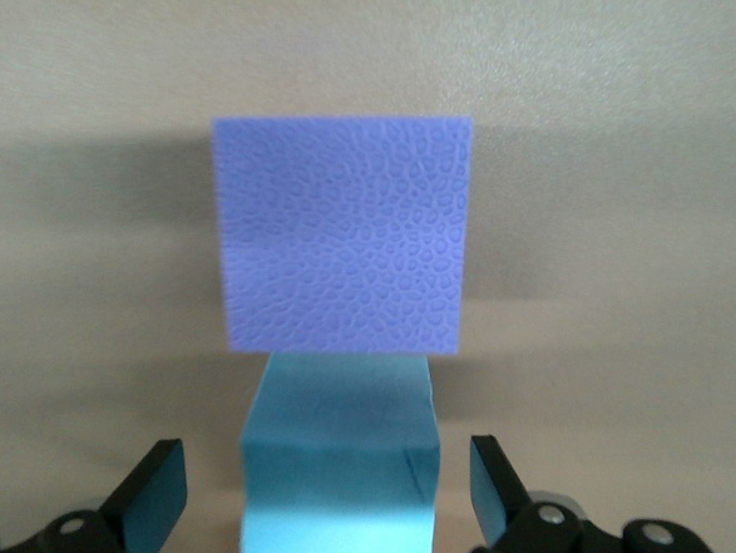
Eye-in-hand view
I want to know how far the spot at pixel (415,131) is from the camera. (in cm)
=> 10.7 centimeters
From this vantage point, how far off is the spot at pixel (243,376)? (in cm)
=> 19.7 centimeters
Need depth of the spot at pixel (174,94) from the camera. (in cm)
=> 16.3 centimeters
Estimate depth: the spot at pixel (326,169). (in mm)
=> 111 millimeters
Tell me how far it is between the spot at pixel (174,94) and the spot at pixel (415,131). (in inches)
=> 3.9 inches
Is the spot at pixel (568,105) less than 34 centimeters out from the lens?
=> yes
